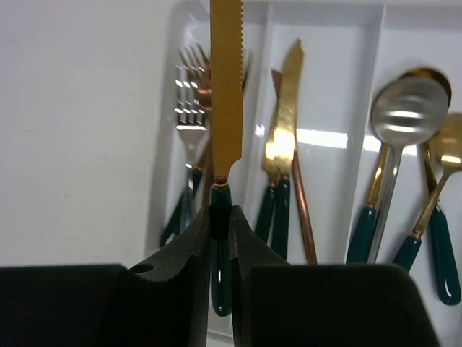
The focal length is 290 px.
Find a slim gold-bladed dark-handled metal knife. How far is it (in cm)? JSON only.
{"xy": [225, 11], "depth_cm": 11.7}
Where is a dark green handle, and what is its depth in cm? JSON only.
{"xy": [362, 238], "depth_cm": 22.8}
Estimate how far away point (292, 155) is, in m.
0.239
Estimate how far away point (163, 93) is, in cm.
25.5
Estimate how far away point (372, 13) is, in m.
0.209
